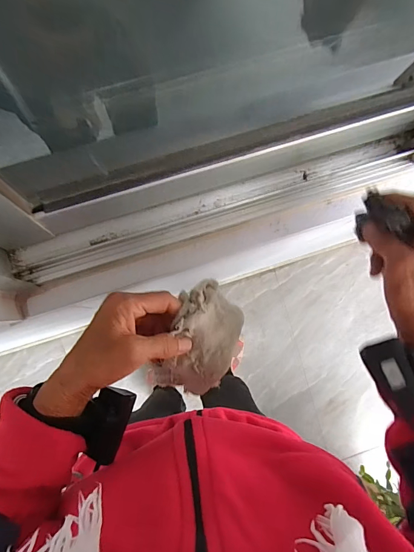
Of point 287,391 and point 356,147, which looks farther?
point 287,391

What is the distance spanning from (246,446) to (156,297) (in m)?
0.153

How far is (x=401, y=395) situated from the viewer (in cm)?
30.7

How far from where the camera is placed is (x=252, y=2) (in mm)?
1429

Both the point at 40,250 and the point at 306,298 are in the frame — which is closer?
the point at 40,250

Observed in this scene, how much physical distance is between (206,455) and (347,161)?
35.1 cm

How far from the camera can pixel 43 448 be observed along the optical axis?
27.9cm

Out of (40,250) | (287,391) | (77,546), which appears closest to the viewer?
(77,546)

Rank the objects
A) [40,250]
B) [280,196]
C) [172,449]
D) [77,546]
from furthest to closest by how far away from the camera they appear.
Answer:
[280,196] → [40,250] → [172,449] → [77,546]

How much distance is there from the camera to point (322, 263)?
4.579 feet

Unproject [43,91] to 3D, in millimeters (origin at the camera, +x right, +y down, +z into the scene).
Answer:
(-164, -178, 398)

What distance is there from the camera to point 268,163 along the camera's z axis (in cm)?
42.6

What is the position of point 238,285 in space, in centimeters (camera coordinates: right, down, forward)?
(11.5, 4.4, 135.2)

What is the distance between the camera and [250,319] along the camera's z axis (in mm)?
1341

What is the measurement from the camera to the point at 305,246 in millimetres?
1362

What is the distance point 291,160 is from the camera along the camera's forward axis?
0.433 m

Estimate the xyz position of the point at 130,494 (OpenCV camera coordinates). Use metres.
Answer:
(-0.060, 0.169, 0.257)

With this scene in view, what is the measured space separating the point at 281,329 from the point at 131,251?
3.445ft

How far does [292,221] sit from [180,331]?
8.49 inches

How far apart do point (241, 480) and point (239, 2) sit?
5.188ft

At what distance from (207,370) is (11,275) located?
0.221m

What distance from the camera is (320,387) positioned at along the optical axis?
1360 millimetres

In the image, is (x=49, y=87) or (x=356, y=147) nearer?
(x=49, y=87)
